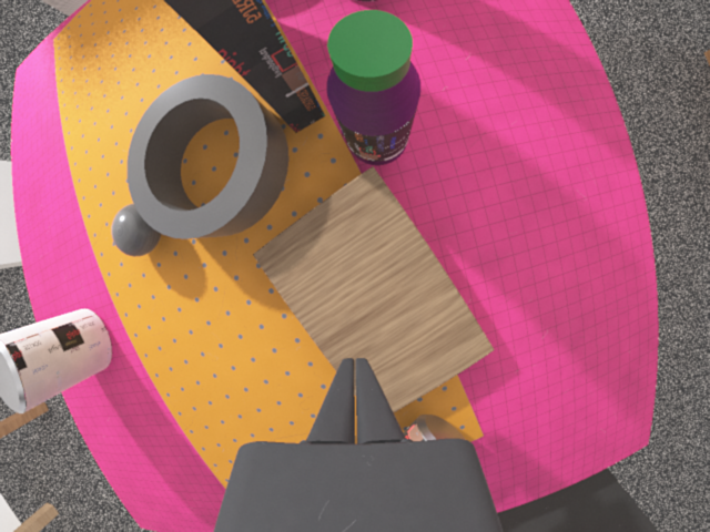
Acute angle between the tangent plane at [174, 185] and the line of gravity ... 0 degrees
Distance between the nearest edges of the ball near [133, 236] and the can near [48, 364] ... 9.3 cm
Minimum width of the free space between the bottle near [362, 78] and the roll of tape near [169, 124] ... 4.3 cm
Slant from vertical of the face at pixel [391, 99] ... 19 degrees
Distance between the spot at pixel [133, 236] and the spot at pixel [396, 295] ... 19.4 cm
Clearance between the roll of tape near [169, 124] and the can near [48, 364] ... 14.1 cm
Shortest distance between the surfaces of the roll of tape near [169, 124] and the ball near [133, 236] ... 0.6 cm
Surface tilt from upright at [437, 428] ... 0 degrees
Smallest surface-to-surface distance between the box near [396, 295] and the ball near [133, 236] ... 8.5 cm
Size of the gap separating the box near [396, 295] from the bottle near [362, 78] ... 0.5 cm
